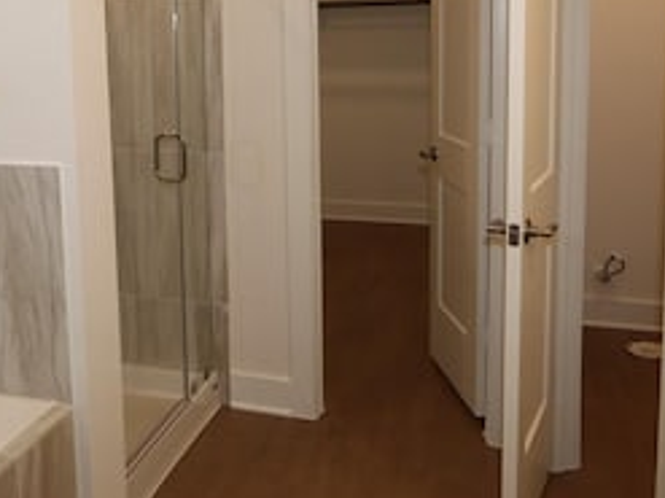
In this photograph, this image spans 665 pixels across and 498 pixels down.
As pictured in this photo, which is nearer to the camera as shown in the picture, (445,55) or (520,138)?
(520,138)

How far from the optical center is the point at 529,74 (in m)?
2.00

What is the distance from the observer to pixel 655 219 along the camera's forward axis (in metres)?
3.92

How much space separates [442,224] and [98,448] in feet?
5.75

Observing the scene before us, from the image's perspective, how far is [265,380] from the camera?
3.10 metres

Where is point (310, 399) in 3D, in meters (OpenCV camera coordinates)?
(-0.11, 0.55, 3.07)

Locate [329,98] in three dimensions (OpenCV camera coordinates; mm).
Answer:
(-39, -1146, 5823)

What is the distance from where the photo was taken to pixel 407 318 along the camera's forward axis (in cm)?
415

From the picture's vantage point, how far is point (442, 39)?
3091 mm

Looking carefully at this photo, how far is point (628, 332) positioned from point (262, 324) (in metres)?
1.92

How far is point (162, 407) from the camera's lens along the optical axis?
2.86m

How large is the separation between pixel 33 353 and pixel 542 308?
4.83 feet

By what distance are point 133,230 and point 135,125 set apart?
397 mm

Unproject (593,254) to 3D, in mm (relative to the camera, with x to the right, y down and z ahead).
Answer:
(1203, -7, 4056)

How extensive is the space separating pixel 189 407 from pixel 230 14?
147 centimetres

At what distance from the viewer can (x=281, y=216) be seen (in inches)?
114

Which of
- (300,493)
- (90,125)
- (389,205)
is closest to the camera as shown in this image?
(90,125)

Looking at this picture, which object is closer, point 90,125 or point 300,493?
point 90,125

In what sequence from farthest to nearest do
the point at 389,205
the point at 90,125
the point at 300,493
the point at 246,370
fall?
the point at 389,205, the point at 246,370, the point at 300,493, the point at 90,125

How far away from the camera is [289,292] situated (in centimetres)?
297

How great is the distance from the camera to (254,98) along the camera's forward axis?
9.23 ft

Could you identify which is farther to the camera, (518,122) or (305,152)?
(305,152)

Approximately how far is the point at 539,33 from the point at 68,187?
50.7 inches
